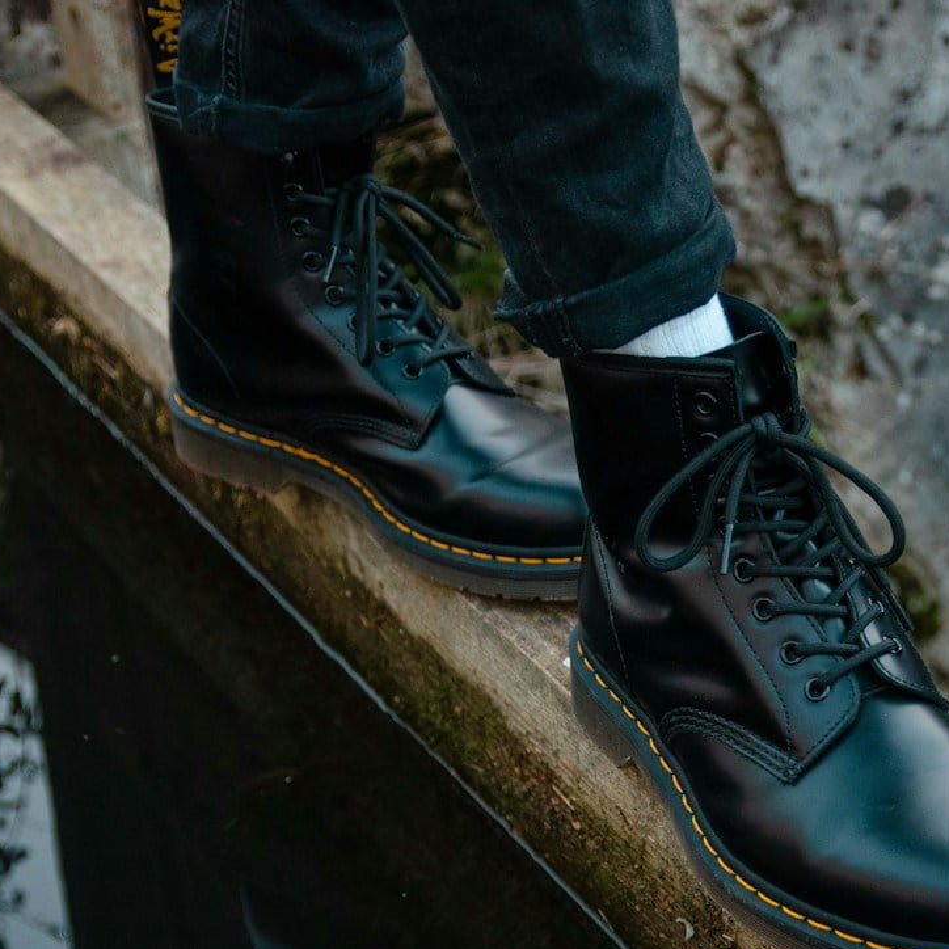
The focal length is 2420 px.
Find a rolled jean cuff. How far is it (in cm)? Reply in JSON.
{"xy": [625, 296], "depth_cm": 110.4}
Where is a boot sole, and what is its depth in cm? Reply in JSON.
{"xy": [823, 928], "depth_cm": 110.6}
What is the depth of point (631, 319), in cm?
110.9
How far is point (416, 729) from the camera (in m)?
1.49
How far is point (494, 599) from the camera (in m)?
1.37
